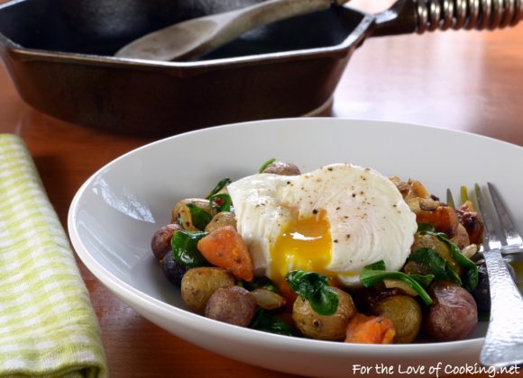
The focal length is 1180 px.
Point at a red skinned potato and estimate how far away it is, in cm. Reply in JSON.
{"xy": [450, 312], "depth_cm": 52.1}
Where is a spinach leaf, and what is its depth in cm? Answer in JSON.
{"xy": [382, 274], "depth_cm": 53.5}
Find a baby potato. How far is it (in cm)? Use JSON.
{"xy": [324, 321], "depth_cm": 51.5}
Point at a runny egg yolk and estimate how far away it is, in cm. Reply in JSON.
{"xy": [302, 247], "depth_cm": 55.1}
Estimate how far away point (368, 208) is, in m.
0.558
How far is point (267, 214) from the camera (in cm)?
56.5
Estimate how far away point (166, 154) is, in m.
0.661
